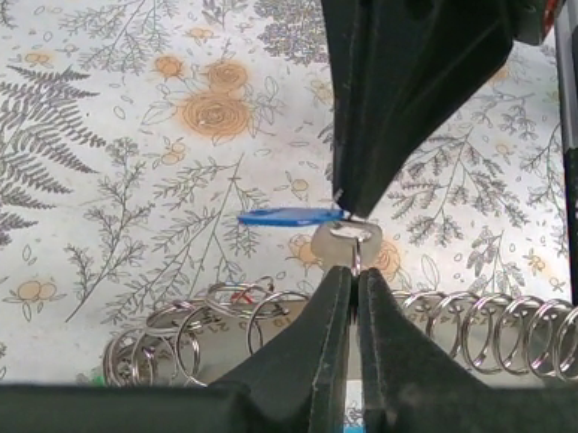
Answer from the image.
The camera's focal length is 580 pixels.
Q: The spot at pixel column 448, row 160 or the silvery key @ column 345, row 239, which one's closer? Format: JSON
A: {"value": "silvery key @ column 345, row 239"}
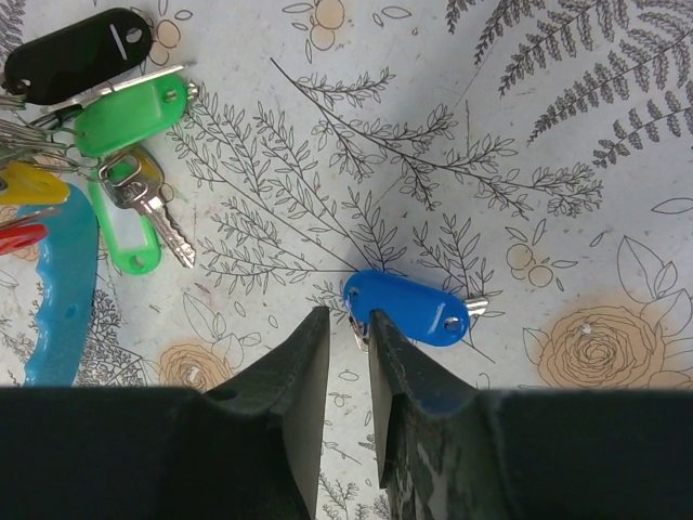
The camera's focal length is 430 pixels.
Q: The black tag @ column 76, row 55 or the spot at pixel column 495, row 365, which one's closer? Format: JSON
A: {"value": "black tag @ column 76, row 55"}
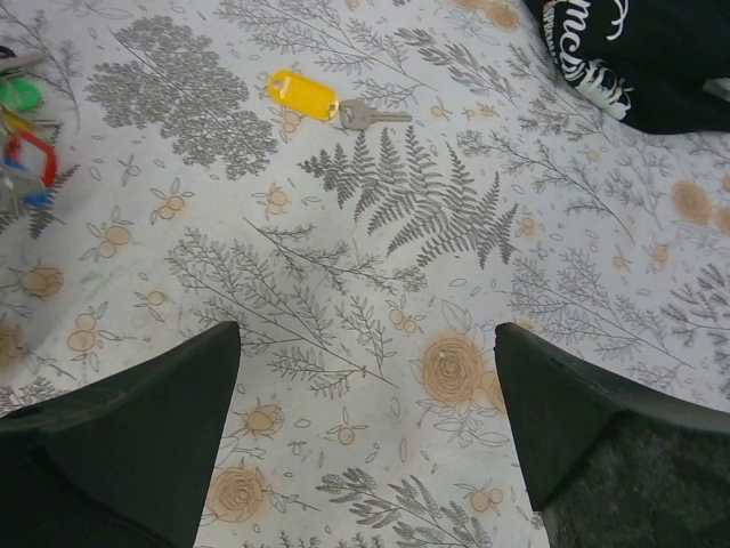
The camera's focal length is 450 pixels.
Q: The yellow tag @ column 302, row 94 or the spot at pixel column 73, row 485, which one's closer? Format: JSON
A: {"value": "spot at pixel column 73, row 485"}
